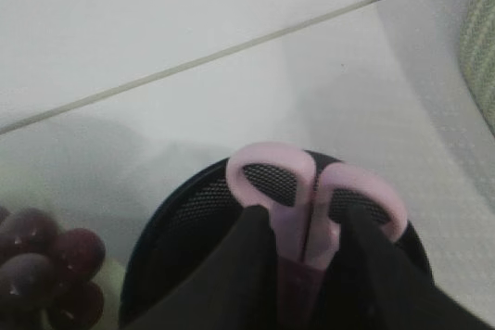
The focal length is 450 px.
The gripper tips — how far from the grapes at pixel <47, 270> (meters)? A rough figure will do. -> 0.08
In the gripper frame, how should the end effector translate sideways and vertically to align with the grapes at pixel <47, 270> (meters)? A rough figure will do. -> 0.08 to the left / 0.02 down
